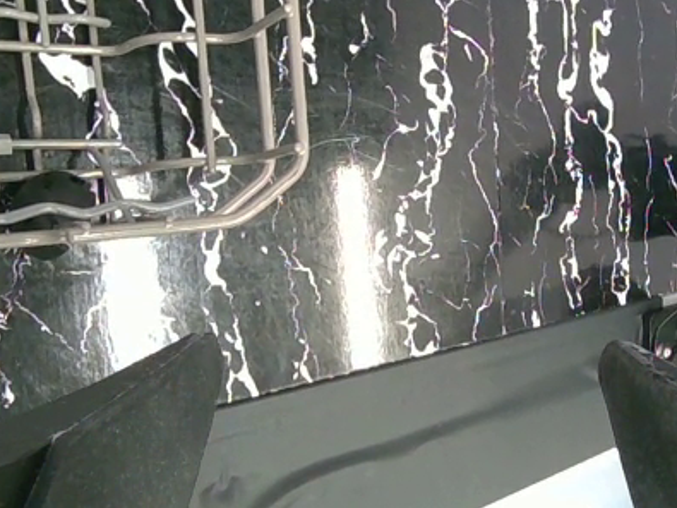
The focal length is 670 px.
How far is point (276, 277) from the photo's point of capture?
1.275ft

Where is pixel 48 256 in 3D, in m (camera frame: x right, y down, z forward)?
(-0.134, 0.001, 0.329)

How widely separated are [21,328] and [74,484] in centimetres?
26.1

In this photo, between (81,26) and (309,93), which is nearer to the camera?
(81,26)

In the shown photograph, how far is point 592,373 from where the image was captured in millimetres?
526

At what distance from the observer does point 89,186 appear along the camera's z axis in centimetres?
33.4

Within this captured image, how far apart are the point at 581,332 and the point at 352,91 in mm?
269

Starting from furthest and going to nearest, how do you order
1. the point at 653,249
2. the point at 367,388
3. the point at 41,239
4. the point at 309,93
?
the point at 653,249, the point at 367,388, the point at 309,93, the point at 41,239

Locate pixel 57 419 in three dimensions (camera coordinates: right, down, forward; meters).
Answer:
(-0.038, 0.022, 0.095)

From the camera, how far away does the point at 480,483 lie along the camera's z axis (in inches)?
18.50

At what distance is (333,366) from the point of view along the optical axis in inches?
16.11

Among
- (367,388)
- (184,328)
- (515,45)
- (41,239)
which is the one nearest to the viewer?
(41,239)

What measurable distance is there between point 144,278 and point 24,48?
0.119m

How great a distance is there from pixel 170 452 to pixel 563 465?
0.461 metres

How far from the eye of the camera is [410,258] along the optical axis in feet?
1.423

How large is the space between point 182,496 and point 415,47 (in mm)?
356

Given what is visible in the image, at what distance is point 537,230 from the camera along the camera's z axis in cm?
49.0

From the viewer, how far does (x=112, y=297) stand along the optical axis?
346 millimetres

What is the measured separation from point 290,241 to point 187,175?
0.224ft

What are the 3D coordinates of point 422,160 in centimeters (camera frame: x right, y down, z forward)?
(5.6, -6.1, 43.5)

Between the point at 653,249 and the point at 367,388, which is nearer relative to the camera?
the point at 367,388

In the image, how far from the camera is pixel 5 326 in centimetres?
32.5

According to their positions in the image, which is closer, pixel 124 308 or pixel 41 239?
pixel 41 239
